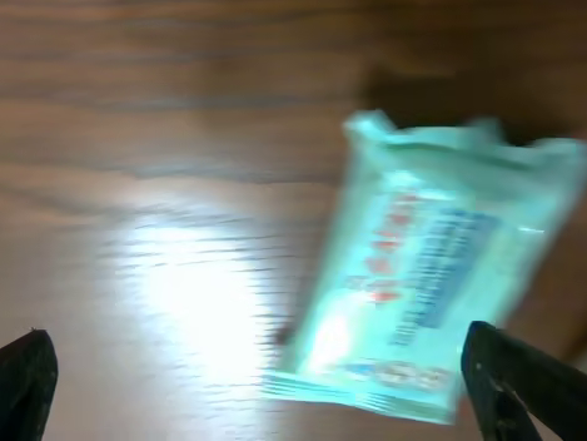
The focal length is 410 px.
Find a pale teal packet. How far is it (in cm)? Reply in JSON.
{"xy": [457, 202], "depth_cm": 13.7}
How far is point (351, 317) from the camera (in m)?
0.160
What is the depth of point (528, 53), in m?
0.139
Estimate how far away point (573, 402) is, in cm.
6.4
